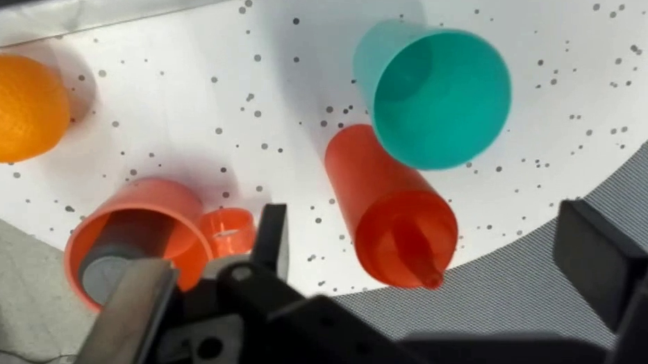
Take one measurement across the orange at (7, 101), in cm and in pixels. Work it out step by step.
True size ≈ 4.0 cm
Opposite edges: (7, 53), (7, 163)
Apparent size = 163 − 53 = 110 px
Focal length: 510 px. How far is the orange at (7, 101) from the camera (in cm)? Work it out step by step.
Distance = focal length × true size / apparent size = 510 × 4.0 / 110 = 18.5 cm
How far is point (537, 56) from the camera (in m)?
0.227
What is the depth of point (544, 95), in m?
0.236
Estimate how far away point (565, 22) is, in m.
0.223
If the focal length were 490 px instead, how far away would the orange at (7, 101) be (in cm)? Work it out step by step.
Distance = focal length × true size / apparent size = 490 × 4.0 / 110 = 17.8 cm
